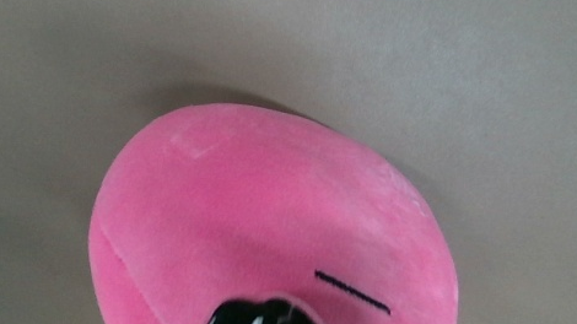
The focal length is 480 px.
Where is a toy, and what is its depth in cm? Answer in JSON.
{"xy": [267, 254], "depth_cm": 19.7}
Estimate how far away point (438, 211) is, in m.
0.281
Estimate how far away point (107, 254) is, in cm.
21.6
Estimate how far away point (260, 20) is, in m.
0.253
